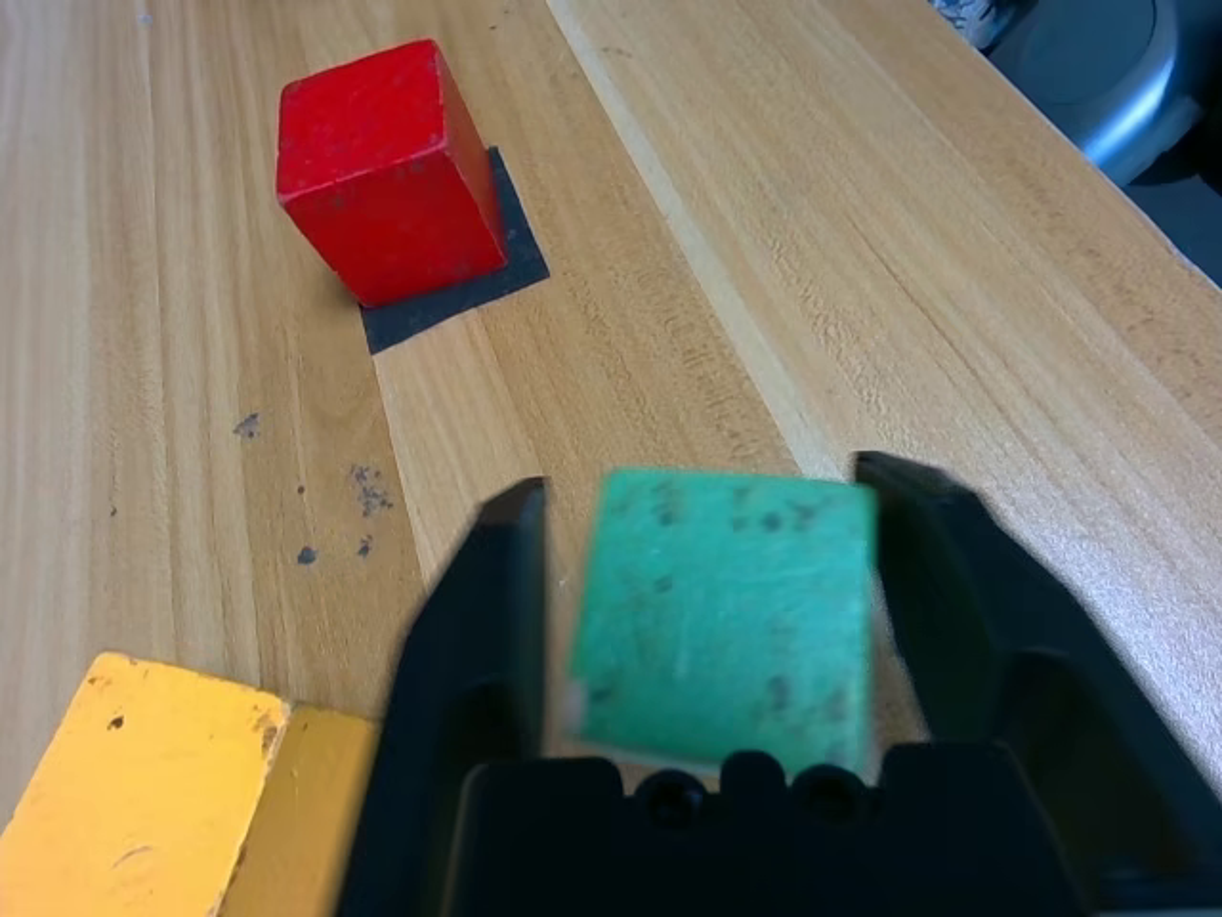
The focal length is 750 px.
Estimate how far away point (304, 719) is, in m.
0.111
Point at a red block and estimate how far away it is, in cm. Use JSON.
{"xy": [388, 167], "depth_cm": 15.7}
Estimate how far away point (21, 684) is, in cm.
16.4
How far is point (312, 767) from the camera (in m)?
0.114
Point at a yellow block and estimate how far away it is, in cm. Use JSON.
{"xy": [142, 786], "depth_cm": 10.7}
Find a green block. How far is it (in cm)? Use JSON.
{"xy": [728, 608], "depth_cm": 9.9}
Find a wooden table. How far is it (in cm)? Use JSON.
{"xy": [860, 249], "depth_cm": 16.9}
